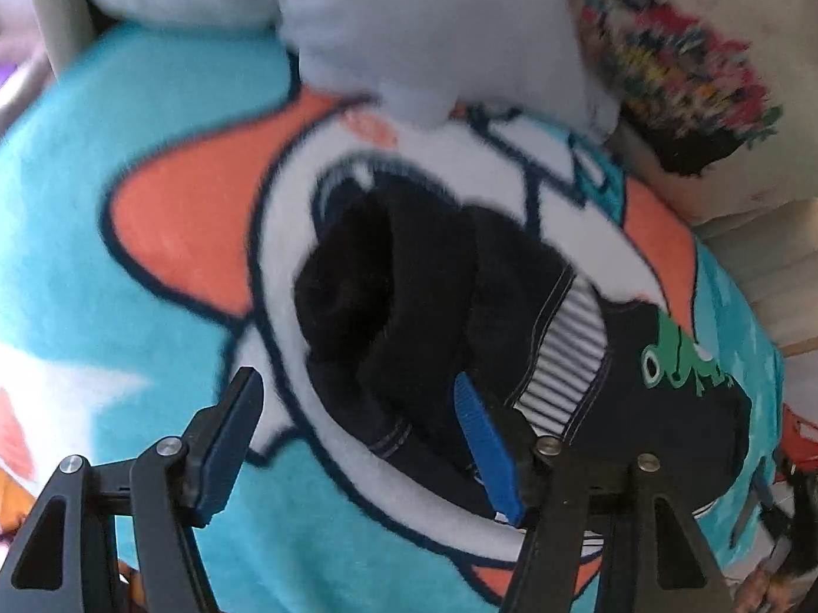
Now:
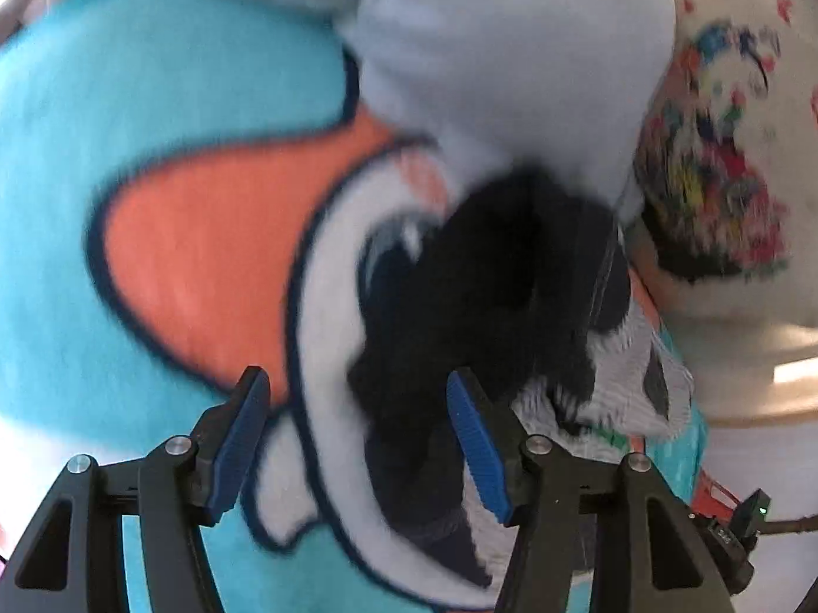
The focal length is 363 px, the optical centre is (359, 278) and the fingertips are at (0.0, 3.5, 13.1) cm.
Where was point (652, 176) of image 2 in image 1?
[613, 73]
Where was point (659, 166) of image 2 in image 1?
[611, 58]
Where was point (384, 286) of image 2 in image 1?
[338, 211]
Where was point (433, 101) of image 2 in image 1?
[363, 65]
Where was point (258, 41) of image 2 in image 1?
[216, 60]
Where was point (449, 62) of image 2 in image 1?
[349, 25]
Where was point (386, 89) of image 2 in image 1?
[317, 65]
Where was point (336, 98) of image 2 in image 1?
[283, 85]
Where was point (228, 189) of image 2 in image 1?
[201, 164]
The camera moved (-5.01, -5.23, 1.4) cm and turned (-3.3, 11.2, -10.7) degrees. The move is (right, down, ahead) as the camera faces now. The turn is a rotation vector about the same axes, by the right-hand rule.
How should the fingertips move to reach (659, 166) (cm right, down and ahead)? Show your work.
In image 1: (611, 58)
Lens distortion: too large to triangulate
Depth by eye ~ 18.1 cm
Right of the camera ~ 21.2 cm
Down from the camera ~ -7.9 cm
Offset = (right, down, depth) - fingertips = (21.2, -7.9, 18.1) - (0.0, 3.5, 13.1) = (21.2, -11.4, 5.0) cm
Is that point where the fingertips would close? no
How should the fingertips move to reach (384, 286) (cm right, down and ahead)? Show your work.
In image 1: (338, 211)
Lens distortion: small
With the camera's turn undone = (338, 211) rotated by (3.3, -11.2, 10.7) degrees = (280, 177)
Shift in y = 177 - 286 = -109 px
Pixels from centre = 177 - 278 = -101 px
Depth = (focal length * move down - pixels from centre * move ahead) / shift = (363 * (-5.23) - (-101) * 1.4) / (-109) = (-1898.49 - (-141.4)) / (-109) = -1757.09 / (-109) = 16.1 cm
Right of the camera = (x - centre x) * depth / focal length = (384 - 359) * 16.1 / 363 = 1.1 cm
Down from the camera = (y - centre y) * depth / focal length = (286 - 278) * 16.1 / 363 = 0.4 cm
Offset = (right, down, depth) - fingertips = (1.1, 0.4, 16.1) - (0.0, 3.5, 13.1) = (1.1, -3.1, 3.0) cm
Is that point where the fingertips would close? no
